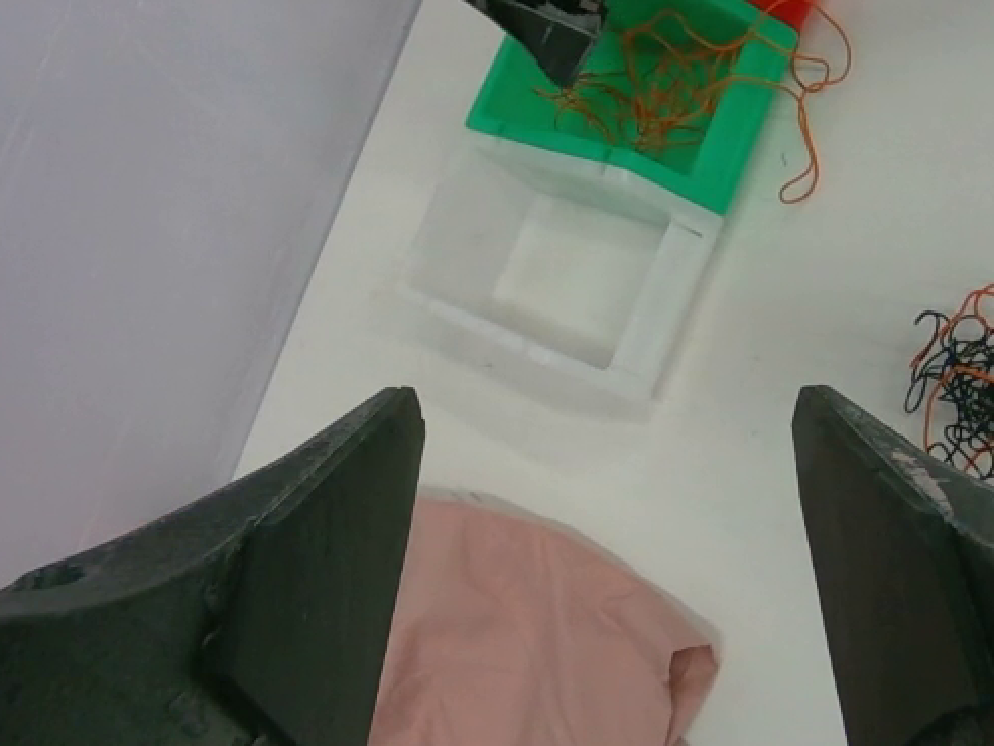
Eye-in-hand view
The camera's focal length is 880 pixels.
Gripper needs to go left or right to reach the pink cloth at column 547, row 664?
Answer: left
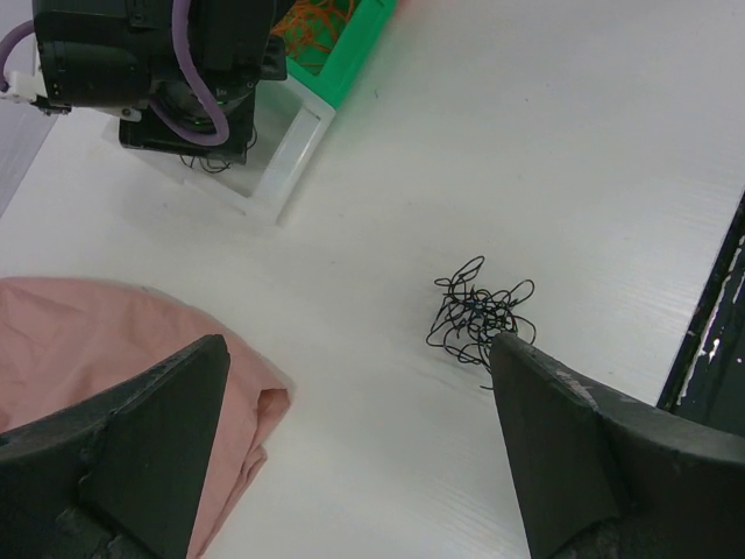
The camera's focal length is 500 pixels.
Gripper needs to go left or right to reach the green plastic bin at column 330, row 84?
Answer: left
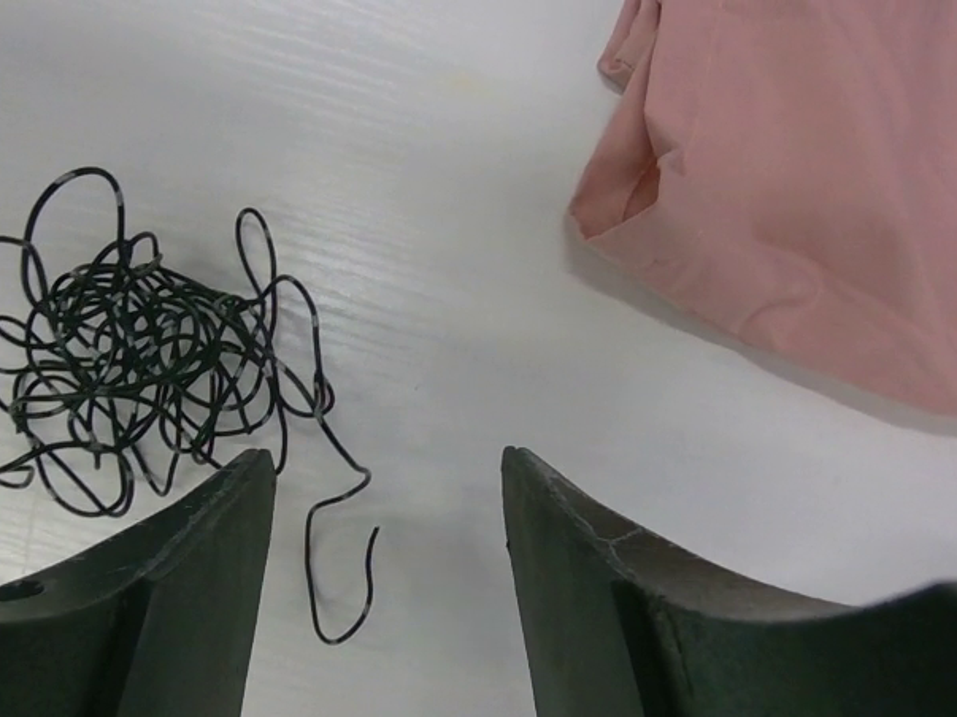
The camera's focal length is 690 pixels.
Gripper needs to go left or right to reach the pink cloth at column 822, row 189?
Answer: right
